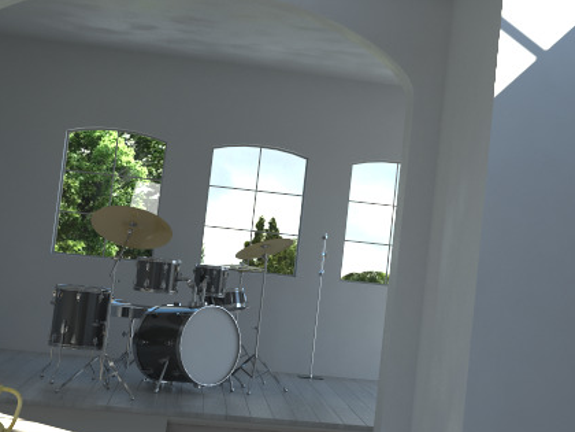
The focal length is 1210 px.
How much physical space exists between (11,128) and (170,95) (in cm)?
152

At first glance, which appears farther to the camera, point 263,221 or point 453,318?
point 263,221

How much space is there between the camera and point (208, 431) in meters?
8.42

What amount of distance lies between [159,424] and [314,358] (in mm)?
4055

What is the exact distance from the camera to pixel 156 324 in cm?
973

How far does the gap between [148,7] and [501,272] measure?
4819mm

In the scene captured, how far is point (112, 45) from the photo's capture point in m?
11.7

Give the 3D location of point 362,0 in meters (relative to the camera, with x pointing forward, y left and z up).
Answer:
(6.91, -0.43, 1.23)

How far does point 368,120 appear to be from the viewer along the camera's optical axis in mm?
12115

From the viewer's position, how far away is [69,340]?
955 cm

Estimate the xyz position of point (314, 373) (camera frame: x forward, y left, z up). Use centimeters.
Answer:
(1202, -27, -154)

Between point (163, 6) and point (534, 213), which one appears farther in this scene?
point (163, 6)

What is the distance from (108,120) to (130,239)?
260cm

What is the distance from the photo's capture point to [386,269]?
12189 millimetres

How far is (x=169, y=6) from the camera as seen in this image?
9406mm

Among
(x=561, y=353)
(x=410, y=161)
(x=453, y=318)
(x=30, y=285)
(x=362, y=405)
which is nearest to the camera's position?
(x=561, y=353)

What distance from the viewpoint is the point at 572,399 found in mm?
5658

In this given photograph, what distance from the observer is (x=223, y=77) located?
12.0m

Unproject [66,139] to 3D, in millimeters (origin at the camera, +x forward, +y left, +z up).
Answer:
(11979, 2118, 748)

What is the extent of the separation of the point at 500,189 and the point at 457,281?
61cm

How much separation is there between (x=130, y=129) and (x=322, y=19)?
206 inches

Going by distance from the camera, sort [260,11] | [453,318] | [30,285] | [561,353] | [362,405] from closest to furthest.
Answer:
[561,353]
[453,318]
[260,11]
[362,405]
[30,285]

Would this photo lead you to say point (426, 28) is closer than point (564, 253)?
No
